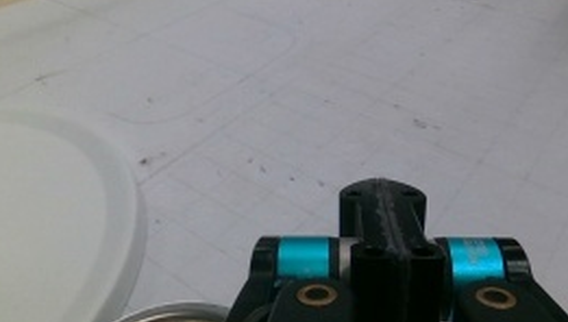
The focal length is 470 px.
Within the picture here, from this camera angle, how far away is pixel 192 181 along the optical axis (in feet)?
0.744

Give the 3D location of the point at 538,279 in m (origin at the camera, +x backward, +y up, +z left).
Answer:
(-0.172, -0.046, -0.100)

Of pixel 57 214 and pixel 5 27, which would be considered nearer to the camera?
pixel 57 214

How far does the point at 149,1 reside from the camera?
1.377 feet

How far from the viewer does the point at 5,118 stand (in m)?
0.255

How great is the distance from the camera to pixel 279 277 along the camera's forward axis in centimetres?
7.3

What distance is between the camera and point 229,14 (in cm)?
39.3

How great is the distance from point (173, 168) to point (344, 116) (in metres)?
0.098

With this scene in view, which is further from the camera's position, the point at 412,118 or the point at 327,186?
the point at 412,118

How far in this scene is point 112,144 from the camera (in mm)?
238

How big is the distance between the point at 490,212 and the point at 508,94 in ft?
0.366

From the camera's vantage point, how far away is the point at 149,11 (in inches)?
15.68

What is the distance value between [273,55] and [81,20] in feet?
0.524

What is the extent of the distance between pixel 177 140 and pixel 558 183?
0.192 meters

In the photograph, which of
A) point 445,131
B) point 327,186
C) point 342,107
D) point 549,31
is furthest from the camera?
point 549,31

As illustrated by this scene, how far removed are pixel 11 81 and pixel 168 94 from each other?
98 millimetres

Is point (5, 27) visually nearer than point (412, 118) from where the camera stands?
No

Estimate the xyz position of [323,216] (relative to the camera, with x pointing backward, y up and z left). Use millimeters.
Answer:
(-205, -24, -18)

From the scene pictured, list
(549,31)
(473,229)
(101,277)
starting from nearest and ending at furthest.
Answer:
(101,277) → (473,229) → (549,31)

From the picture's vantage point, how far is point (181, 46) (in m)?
0.345

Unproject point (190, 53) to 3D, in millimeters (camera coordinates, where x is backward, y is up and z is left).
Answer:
(-336, 73, 63)

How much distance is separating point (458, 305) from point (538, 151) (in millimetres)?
204

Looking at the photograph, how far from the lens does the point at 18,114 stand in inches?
10.15
